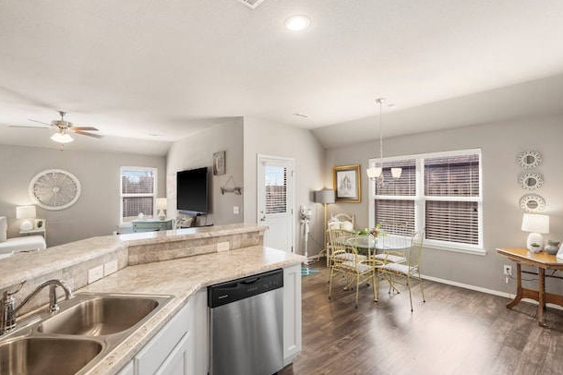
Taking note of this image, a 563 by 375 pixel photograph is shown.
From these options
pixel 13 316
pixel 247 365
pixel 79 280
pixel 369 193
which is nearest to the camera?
pixel 13 316

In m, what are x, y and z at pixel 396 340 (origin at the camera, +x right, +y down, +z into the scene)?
(1.10, 1.47, 2.63)

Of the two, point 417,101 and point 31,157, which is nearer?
point 417,101

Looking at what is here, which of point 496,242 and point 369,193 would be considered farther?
point 369,193

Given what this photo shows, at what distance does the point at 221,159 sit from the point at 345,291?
2.99 m

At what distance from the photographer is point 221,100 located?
12.1ft

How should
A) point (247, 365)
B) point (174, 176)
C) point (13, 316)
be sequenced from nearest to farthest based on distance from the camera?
point (13, 316), point (247, 365), point (174, 176)

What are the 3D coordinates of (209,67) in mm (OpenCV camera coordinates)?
(-721, -1205, 2716)

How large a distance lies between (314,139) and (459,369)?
4.40 m

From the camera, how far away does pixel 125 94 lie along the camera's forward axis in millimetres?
3449

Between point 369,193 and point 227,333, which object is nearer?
point 227,333

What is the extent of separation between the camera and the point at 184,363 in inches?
57.4

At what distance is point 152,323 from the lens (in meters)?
1.15

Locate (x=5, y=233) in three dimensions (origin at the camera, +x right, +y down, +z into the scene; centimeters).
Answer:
(-511, 84, 495)

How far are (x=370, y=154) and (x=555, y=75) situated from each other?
267 cm

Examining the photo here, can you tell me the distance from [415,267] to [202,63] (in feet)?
11.2

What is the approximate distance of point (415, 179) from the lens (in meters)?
4.72

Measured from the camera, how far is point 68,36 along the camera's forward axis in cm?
212

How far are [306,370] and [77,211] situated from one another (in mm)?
6271

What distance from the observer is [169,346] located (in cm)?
129

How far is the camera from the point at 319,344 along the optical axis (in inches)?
101

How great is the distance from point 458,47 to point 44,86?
4326mm

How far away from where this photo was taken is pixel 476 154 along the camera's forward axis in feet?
13.4
